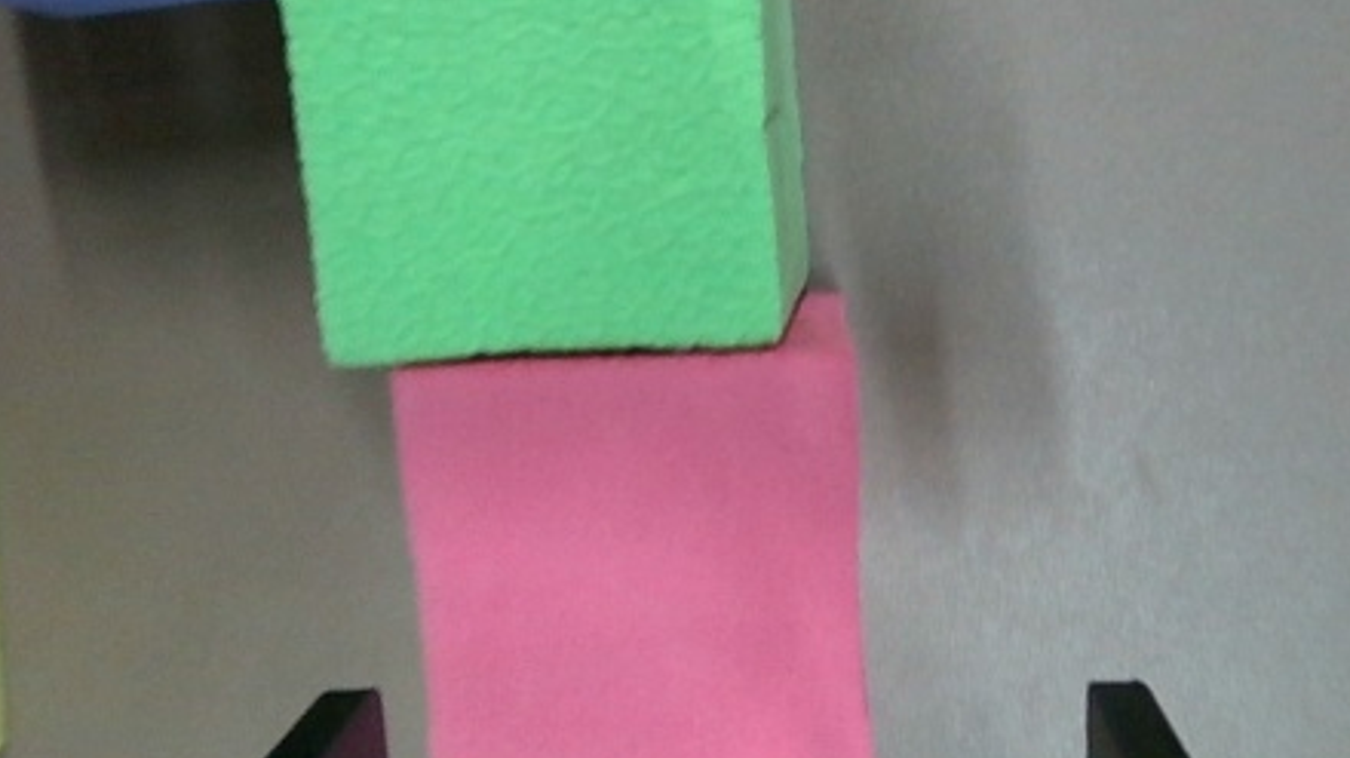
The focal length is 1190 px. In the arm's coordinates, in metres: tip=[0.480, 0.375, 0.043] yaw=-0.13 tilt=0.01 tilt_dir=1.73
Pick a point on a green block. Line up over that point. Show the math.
Green block: at (547, 69)
Spot straight below the gripper: (738, 698)
Offset right in the picture ≈ -0.020 m
Offset up in the picture ≈ 0.085 m
Picture right, in the arm's axes = (cos(yaw), sin(yaw)) = (cos(-0.13), sin(-0.13)) = (0.992, -0.130)
Picture up, in the arm's axes = (-sin(yaw), cos(yaw)) = (0.130, 0.992)
Move = offset right × picture right + offset up × picture up = -0.020 × (0.992, -0.130) + 0.085 × (0.130, 0.992) = (-0.009, 0.087) m
Target = tip + move = (0.480, 0.375) + (-0.009, 0.087) = (0.471, 0.462) m
Distance to move = √((-0.009)² + 0.087²) = 0.087 m
Lined up to begin with (within 0.02 m)? 0.087 ≥ 0.02, so no
